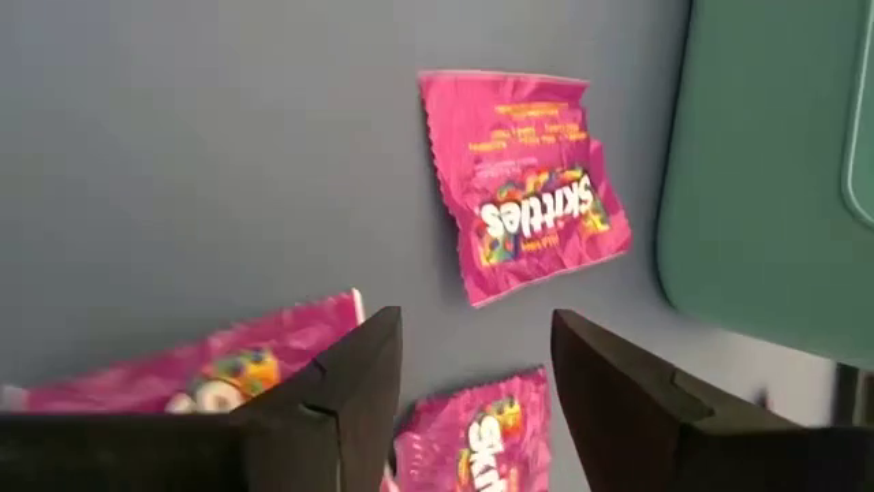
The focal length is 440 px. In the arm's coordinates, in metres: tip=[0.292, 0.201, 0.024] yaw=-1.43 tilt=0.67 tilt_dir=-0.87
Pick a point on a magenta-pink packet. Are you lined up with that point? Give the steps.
Magenta-pink packet: at (471, 443)
Going straight down, the gripper lands at: (421, 307)
Error right in the image ≈ 0.017 m
Error up in the image ≈ -0.045 m
Image right, in the arm's axes = (cos(yaw), sin(yaw)) = (cos(-1.43), sin(-1.43)) = (0.140, -0.990)
Image up, in the arm's axes = (-sin(yaw), cos(yaw)) = (0.990, 0.140)
Move = error right × image right + error up × image up = 0.017 × (0.140, -0.990) + (-0.045) × (0.990, 0.140) = (-0.042, -0.023) m
Target = tip + move = (0.292, 0.201) + (-0.042, -0.023) = (0.250, 0.178) m
Length of the move = √((-0.042)² + (-0.023)²) = 0.048 m
Lined up (within 0.02 m)? 0.048 ≥ 0.02, so no
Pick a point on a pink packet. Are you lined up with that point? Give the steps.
Pink packet: at (529, 197)
Going straight down, the gripper lands at: (421, 307)
Error right in the image ≈ 0.040 m
Error up in the image ≈ 0.035 m
Image right, in the arm's axes = (cos(yaw), sin(yaw)) = (cos(-1.43), sin(-1.43)) = (0.140, -0.990)
Image up, in the arm's axes = (-sin(yaw), cos(yaw)) = (0.990, 0.140)
Move = error right × image right + error up × image up = 0.040 × (0.140, -0.990) + 0.035 × (0.990, 0.140) = (0.040, -0.035) m
Target = tip + move = (0.292, 0.201) + (0.040, -0.035) = (0.332, 0.166) m
Length of the move = √(0.040² + (-0.035)²) = 0.053 m
Lined up (within 0.02 m)? 0.053 ≥ 0.02, so no
